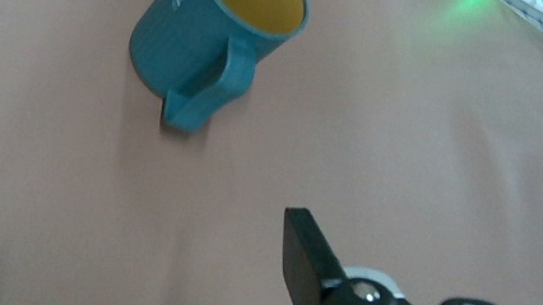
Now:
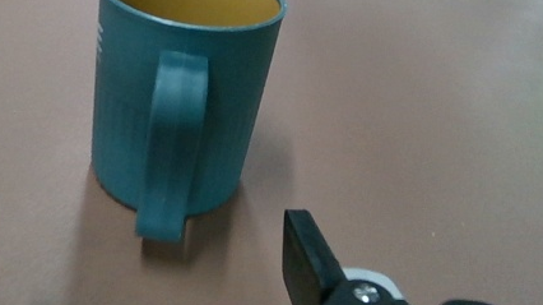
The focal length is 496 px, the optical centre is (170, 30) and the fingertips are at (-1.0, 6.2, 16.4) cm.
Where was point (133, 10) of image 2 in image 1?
out of view
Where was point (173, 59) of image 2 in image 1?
[238, 47]
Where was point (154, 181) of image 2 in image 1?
[190, 97]
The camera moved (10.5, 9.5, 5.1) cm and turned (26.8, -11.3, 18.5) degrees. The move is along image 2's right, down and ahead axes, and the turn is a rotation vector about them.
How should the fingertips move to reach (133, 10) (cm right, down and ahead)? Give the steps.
Same point in image 1: out of view, so can't triangulate
Depth by eye ≈ 18.6 cm
Right of the camera = (x - centre x) × depth / focal length = (133 - 170) × 18.6 / 496 = -1.4 cm
Down from the camera = (y - centre y) × depth / focal length = (10 - 30) × 18.6 / 496 = -0.8 cm
From the fingertips = (right, down, depth) - fingertips = (-1.4, -0.8, 18.6) - (-1.0, 6.2, 16.4) = (-0.4, -7.0, 2.2) cm
Between the fingers? no
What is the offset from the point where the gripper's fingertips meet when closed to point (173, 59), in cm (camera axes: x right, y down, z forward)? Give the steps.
Same point in image 1: (238, 47)
Lens distortion: small
With the camera's turn undone = (238, 47) rotated by (-26.8, 11.3, -18.5) degrees = (402, 259)
Shift in x = 402 - 173 = 229 px
Pixels from centre = 402 - 170 = 232 px
Depth = (focal length × move right - pixels from centre × move ahead) / shift = (496 × 10.5 - 232 × 5.1) / 229 = (5208 - 1183.2) / 229 = 4024.8 / 229 = 17.6 cm
Right of the camera = (x - centre x) × depth / focal length = (173 - 170) × 17.6 / 496 = 0.1 cm
Down from the camera = (y - centre y) × depth / focal length = (59 - 30) × 17.6 / 496 = 1.0 cm
From the fingertips = (right, down, depth) - fingertips = (0.1, 1.0, 17.6) - (-1.0, 6.2, 16.4) = (1.1, -5.2, 1.2) cm
Between the fingers? no
